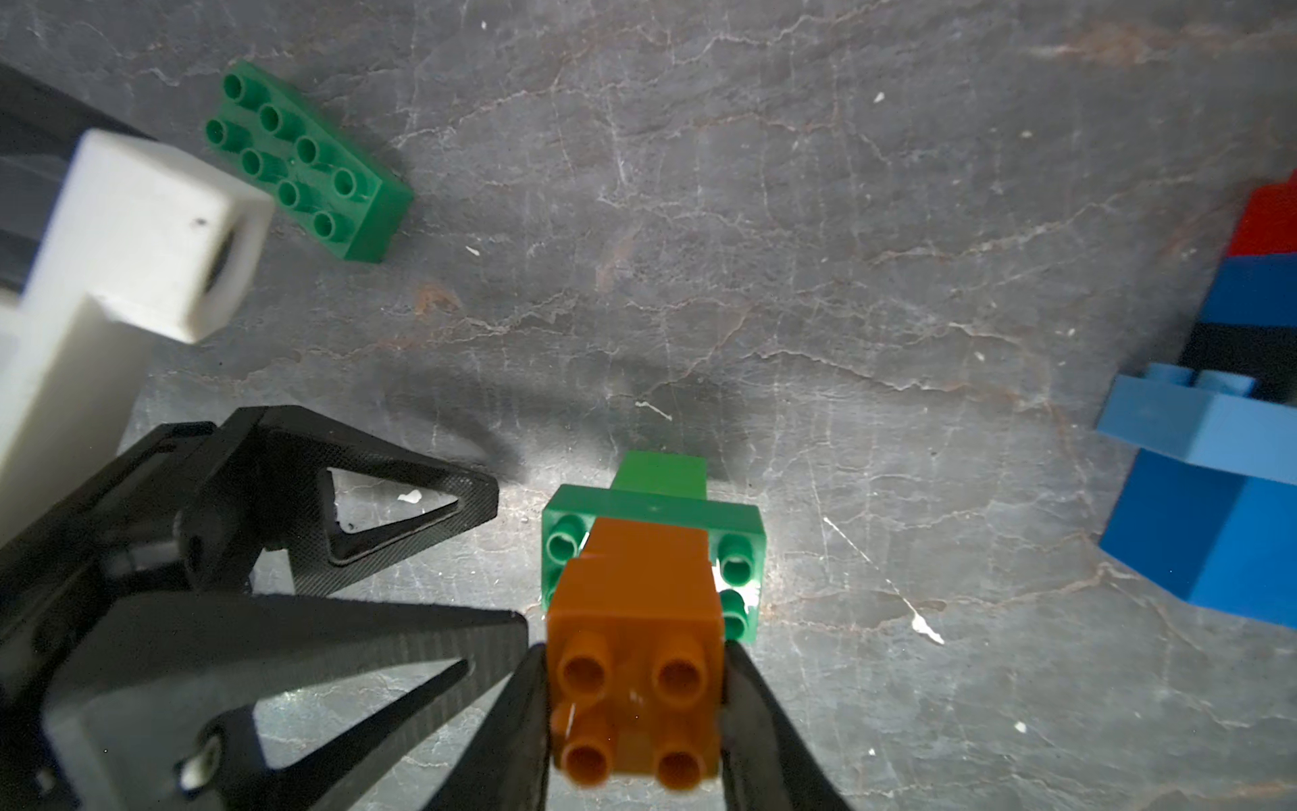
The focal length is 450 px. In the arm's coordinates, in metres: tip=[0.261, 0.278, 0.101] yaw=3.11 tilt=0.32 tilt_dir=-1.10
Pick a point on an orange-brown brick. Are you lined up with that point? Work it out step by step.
Orange-brown brick: pixel (637, 626)
Spot straight below the gripper: (638, 662)
Gap right in the picture ≈ 0.001 m
Gap up in the picture ≈ 0.014 m
Picture right, in the arm's axes = (cos(yaw), sin(yaw)) = (cos(3.11), sin(3.11)) = (-1.000, 0.032)
Picture up, in the arm's axes = (-sin(yaw), cos(yaw)) = (-0.032, -1.000)
Move = gap right * picture right + gap up * picture up = 0.001 * (-1.000, 0.032) + 0.014 * (-0.032, -1.000) = (-0.001, -0.014) m
Target = tip + move = (0.261, 0.278) + (-0.001, -0.014) = (0.260, 0.264) m
Distance to move = sqrt((-0.001)^2 + (-0.014)^2) = 0.014 m
Lined up (within 0.02 m)? 0.014 < 0.02, so yes
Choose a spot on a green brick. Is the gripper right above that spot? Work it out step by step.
Green brick: pixel (290, 153)
Spot straight below the gripper: (638, 662)
Gap right in the picture ≈ -0.139 m
Gap up in the picture ≈ 0.118 m
Picture right, in the arm's axes = (cos(yaw), sin(yaw)) = (cos(3.11), sin(3.11)) = (-1.000, 0.032)
Picture up, in the arm's axes = (-sin(yaw), cos(yaw)) = (-0.032, -1.000)
Move = gap right * picture right + gap up * picture up = -0.139 * (-1.000, 0.032) + 0.118 * (-0.032, -1.000) = (0.135, -0.122) m
Target = tip + move = (0.261, 0.278) + (0.135, -0.122) = (0.396, 0.156) m
Distance to move = sqrt(0.135^2 + (-0.122)^2) = 0.182 m
Lined up (within 0.02 m)? 0.182 >= 0.02, so no
